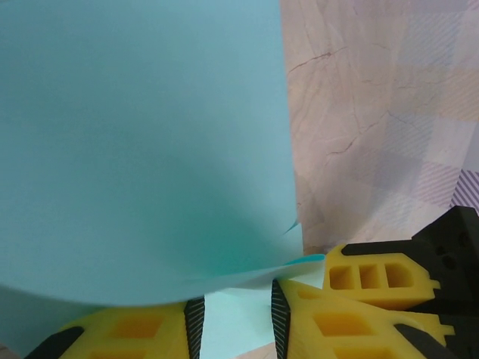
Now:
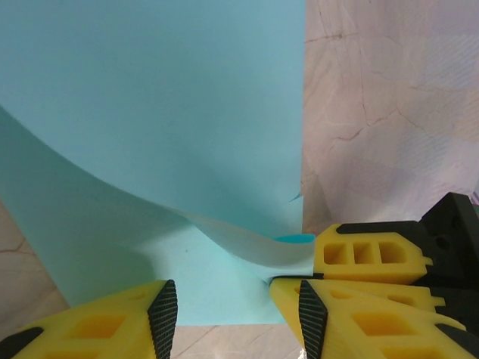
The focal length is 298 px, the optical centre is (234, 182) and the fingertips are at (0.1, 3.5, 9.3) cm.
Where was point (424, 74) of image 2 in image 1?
[411, 72]
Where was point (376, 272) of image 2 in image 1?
[383, 297]
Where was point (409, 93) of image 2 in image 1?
[398, 93]
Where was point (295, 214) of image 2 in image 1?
[295, 240]
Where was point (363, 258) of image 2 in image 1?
[370, 282]
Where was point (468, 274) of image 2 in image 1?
[476, 296]
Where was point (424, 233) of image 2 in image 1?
[431, 253]
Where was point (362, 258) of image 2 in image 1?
[369, 282]
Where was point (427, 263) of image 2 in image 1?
[435, 287]
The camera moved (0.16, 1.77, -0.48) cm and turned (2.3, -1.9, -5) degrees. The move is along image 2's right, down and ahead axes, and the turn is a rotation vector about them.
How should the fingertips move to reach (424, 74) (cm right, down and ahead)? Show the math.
Same point in image 1: (411, 72)
Lens distortion: small
Corrected for the turn = (411, 72) rotated by (-2.3, 1.9, 5) degrees = (431, 100)
Parallax in y = 100 - 74 = 26 px
Pixels from centre = 100 - 182 = -82 px
Depth = (focal length * move down - pixels from centre * move ahead) / parallax = (298 * 1.77 - (-82) * (-0.48)) / 26 = (527.46 - 39.36) / 26 = 488.1 / 26 = 18.8 cm
Right of the camera = (x - centre x) * depth / focal length = (424 - 234) * 18.8 / 298 = 12.0 cm
Down from the camera = (y - centre y) * depth / focal length = (74 - 182) * 18.8 / 298 = -6.8 cm
From the fingertips = (right, down, depth) - fingertips = (12.0, -6.8, 18.8) - (0.1, 3.5, 9.3) = (11.9, -10.3, 9.5) cm
Is that point where the fingertips would close? no
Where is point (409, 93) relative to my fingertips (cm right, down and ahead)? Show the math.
Same point in image 1: (398, 93)
Lens distortion: small
Corrected for the turn = (398, 93) rotated by (-2.3, 1.9, 5) degrees = (416, 119)
Parallax in y = 119 - 93 = 26 px
Pixels from centre = 119 - 182 = -63 px
Depth = (focal length * move down - pixels from centre * move ahead) / parallax = (298 * 1.77 - (-63) * (-0.48)) / 26 = (527.46 - 30.24) / 26 = 497.22 / 26 = 19.1 cm
Right of the camera ≈ 11.4 cm
Down from the camera ≈ -5.8 cm
From the fingertips = (right, down, depth) - fingertips = (11.4, -5.8, 19.1) - (0.1, 3.5, 9.3) = (11.3, -9.3, 9.8) cm
Is that point where the fingertips would close? no
